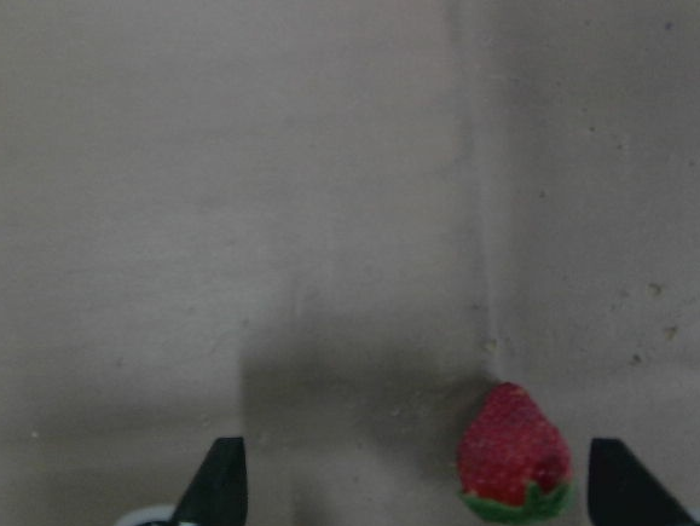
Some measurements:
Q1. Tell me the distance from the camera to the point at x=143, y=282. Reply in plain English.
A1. The point at x=143, y=282 sits 16.7 cm from the camera.

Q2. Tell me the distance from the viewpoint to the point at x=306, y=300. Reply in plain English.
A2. From where the picture was taken, the point at x=306, y=300 is about 16.7 cm away.

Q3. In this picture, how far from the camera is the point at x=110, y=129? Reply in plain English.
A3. The camera is separated from the point at x=110, y=129 by 16.6 cm.

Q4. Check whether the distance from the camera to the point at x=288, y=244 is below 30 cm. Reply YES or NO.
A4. YES

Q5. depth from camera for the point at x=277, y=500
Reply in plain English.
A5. The point at x=277, y=500 appears at a camera distance of 16.8 cm.

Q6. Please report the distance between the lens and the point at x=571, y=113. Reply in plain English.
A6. The camera is separated from the point at x=571, y=113 by 16.7 cm.

